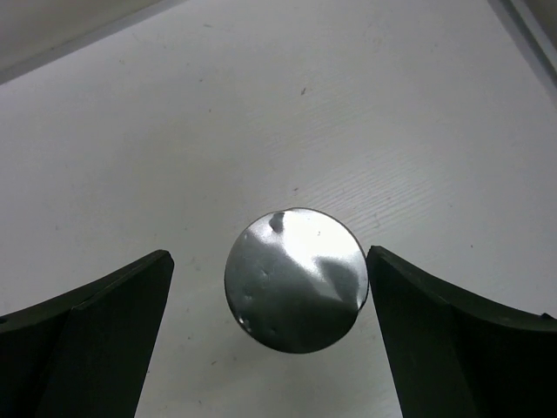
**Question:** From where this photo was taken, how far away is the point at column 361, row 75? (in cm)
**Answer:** 31.0 cm

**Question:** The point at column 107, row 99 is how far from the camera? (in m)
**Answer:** 0.327 m

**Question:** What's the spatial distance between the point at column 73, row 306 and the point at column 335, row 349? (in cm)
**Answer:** 22.5 cm

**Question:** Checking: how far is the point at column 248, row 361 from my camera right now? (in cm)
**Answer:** 27.4 cm

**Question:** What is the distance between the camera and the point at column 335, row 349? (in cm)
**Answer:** 27.1 cm

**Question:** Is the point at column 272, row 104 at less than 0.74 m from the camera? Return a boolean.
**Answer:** True

